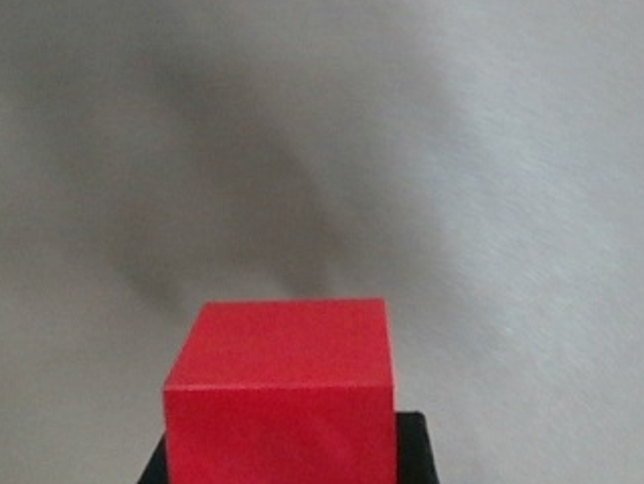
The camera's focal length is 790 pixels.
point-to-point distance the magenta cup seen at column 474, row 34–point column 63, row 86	no magenta cup in view
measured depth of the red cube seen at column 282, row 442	13 cm
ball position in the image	ball not visible
